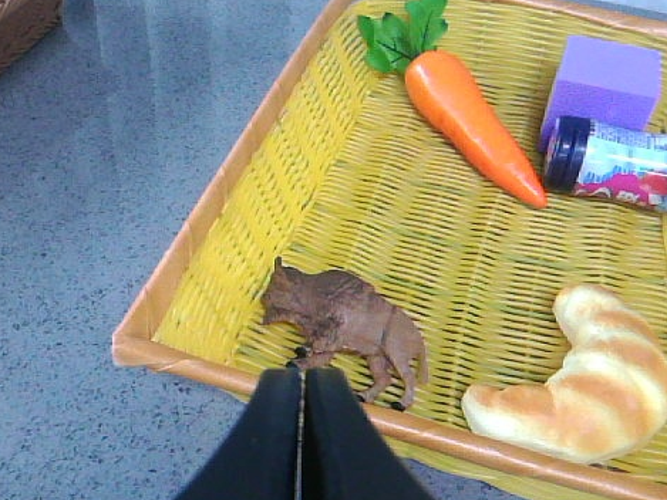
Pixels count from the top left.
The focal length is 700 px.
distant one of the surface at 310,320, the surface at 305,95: The surface at 305,95
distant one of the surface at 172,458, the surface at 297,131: The surface at 297,131
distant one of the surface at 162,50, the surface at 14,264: The surface at 162,50
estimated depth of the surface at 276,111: 40.2 cm
